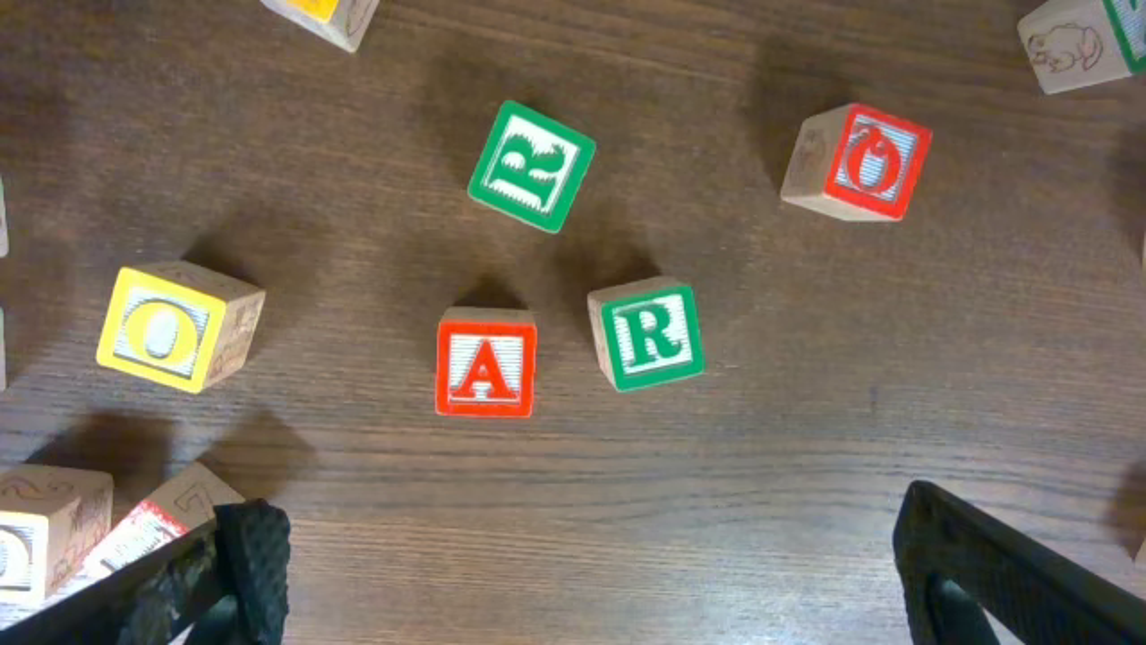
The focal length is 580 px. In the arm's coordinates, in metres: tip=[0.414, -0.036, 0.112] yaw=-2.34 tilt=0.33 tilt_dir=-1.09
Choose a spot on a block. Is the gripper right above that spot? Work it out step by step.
Block: at (185, 310)
Where the gripper would land: (537, 368)
Gap right in the picture ≈ -0.104 m
Gap up in the picture ≈ 0.026 m
Picture right, in the arm's axes = (cos(yaw), sin(yaw)) = (cos(-2.34), sin(-2.34)) = (-0.696, -0.718)
Picture up, in the arm's axes = (-sin(yaw), cos(yaw)) = (0.718, -0.696)
Move = gap right * picture right + gap up * picture up = -0.104 * (-0.696, -0.718) + 0.026 * (0.718, -0.696) = (0.091, 0.057) m
Target = tip + move = (0.414, -0.036) + (0.091, 0.057) = (0.505, 0.021) m
Distance to move = sqrt(0.091^2 + 0.057^2) = 0.107 m
Lined up (within 0.02 m)? 0.107 >= 0.02, so no
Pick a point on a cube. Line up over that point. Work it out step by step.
Cube: at (862, 149)
Where the gripper would land: (537, 368)
Gap right in the picture ≈ 0.102 m
Gap up in the picture ≈ 0.075 m
Picture right, in the arm's axes = (cos(yaw), sin(yaw)) = (cos(-2.34), sin(-2.34)) = (-0.696, -0.718)
Picture up, in the arm's axes = (-sin(yaw), cos(yaw)) = (0.718, -0.696)
Move = gap right * picture right + gap up * picture up = 0.102 * (-0.696, -0.718) + 0.075 * (0.718, -0.696) = (-0.017, -0.125) m
Target = tip + move = (0.414, -0.036) + (-0.017, -0.125) = (0.397, -0.161) m
Distance to move = sqrt((-0.017)^2 + (-0.125)^2) = 0.126 m
Lined up already (within 0.02 m)? 0.126 >= 0.02, so no
